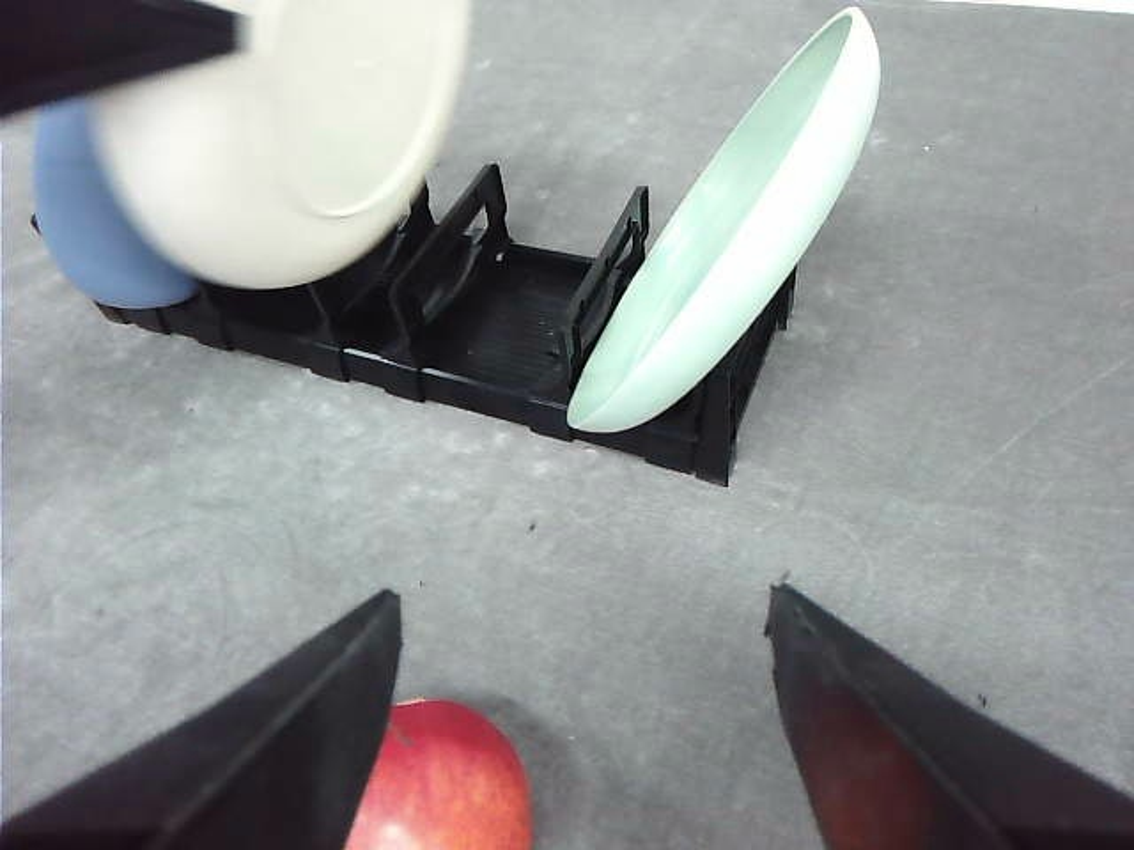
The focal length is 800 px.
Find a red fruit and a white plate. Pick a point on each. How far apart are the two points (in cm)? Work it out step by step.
Red fruit: at (447, 788), depth ~ 24.1 cm
White plate: at (266, 160), depth ~ 27.3 cm
Offset in the image plane ~ 21.0 cm
Depth offset = 27.3 - 24.1 = 3.2 cm
Straight-line distance = sqrt(offset in the image plane**2 + depth offset**2) = sqrt(21.0**2 + 3.2**2) = 21.2 cm
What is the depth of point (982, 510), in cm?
35.1
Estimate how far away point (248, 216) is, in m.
0.28
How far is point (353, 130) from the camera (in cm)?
29.7
